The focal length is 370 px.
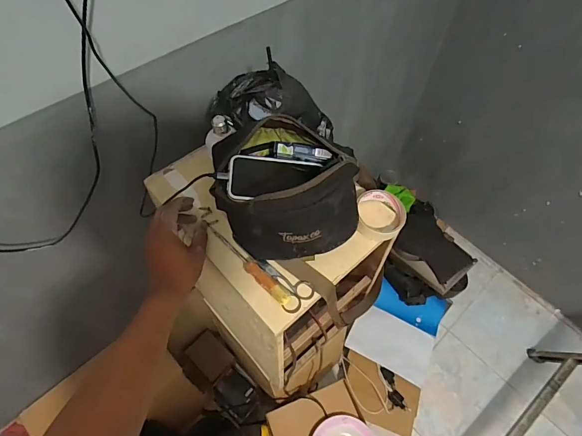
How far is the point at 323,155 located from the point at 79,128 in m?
0.36

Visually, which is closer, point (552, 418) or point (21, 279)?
point (21, 279)

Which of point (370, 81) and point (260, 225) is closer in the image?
point (260, 225)

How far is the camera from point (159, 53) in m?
0.58

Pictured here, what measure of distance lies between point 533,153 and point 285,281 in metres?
1.15

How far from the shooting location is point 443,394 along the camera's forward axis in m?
1.35

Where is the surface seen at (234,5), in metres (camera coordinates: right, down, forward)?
(-0.097, -0.362, 0.623)

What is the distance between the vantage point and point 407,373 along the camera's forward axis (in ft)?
4.24

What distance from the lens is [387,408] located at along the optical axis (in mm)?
1221

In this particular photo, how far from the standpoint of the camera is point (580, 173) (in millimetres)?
1183

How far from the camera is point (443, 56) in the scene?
4.249 feet

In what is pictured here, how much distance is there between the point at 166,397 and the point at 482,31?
146.4 cm

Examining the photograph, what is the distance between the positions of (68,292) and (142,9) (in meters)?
0.63

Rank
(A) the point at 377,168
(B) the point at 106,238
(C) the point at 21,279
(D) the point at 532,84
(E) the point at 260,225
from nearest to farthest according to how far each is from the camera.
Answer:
(E) the point at 260,225 → (C) the point at 21,279 → (B) the point at 106,238 → (D) the point at 532,84 → (A) the point at 377,168

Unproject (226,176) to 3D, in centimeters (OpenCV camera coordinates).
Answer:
(-9.4, -6.1, 53.2)

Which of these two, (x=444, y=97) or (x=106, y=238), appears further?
(x=444, y=97)

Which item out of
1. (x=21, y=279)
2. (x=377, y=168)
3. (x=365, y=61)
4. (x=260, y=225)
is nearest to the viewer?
(x=260, y=225)

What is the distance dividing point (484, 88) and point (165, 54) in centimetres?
110.8

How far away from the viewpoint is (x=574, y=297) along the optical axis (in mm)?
1420

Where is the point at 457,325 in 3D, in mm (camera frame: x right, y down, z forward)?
(686, 444, 1509)

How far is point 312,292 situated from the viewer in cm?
53.7

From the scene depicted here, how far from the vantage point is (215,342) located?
127.4 cm

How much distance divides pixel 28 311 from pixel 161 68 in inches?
23.07
